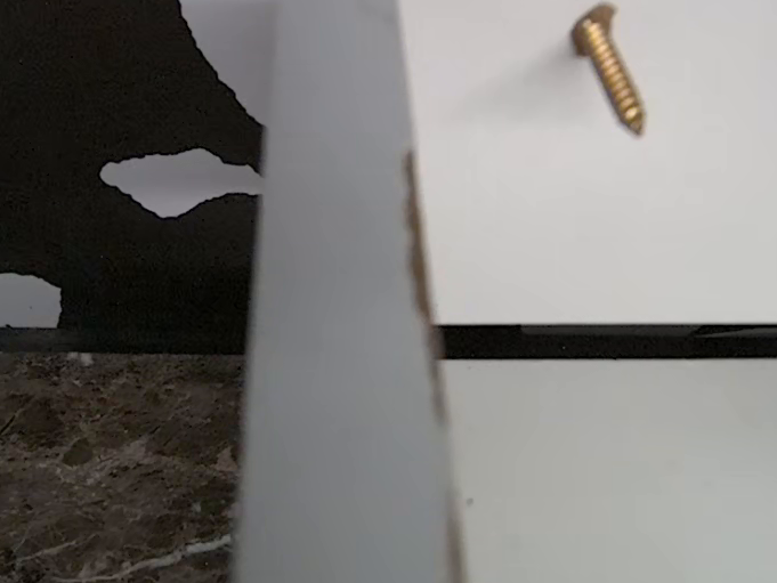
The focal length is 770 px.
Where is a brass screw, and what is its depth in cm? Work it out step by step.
Location: (610, 70)
Opposite edges: (588, 10), (624, 128)
Size in the image = √((624 - 588)² + (128 - 10)²) = 123 px
Real size ≈ 1.6 cm
Distance from the camera = focal length · real size / size in the image = 770 · 1.6 / 123 = 10.0 cm
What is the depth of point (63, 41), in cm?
37.5
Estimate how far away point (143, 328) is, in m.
0.511
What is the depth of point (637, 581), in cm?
14.3
